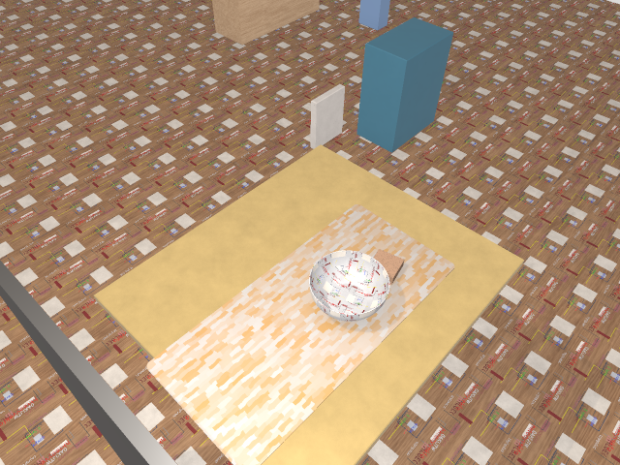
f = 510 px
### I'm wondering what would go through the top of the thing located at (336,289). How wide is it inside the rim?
7 inches.

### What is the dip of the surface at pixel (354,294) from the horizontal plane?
0°.

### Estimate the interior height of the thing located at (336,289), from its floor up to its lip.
3 inches.

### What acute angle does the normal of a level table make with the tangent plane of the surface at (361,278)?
48°.

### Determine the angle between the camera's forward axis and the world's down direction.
43°.

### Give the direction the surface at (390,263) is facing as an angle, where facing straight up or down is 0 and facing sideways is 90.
0°.

